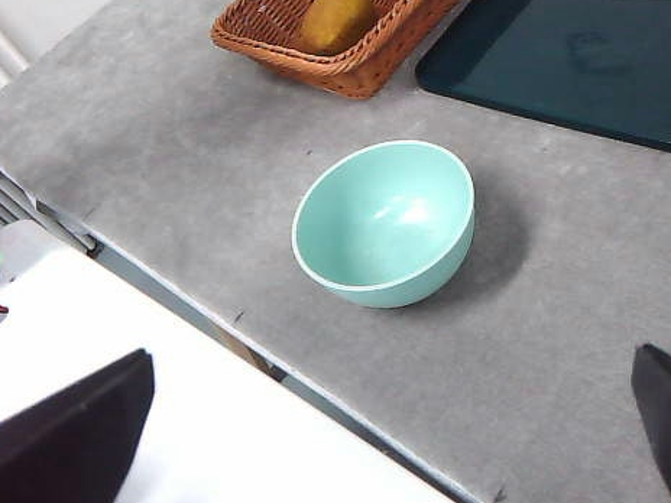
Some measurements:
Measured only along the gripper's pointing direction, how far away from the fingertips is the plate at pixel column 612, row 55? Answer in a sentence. The plate is 16.0 inches ahead.
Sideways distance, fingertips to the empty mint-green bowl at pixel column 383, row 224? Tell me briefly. Probably 0.3 inches to the left.
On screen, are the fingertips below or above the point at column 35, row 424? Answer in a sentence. The fingertips appear above the point at column 35, row 424 in the photo.
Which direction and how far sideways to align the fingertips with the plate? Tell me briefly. Best guess: 6.6 inches to the right.
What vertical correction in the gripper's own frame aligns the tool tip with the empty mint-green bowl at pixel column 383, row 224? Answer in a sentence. It's 4.1 inches down in the gripper's frame.
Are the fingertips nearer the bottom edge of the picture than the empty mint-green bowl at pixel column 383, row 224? Yes.
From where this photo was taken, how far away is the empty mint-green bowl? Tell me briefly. Roughly 18.3 inches.
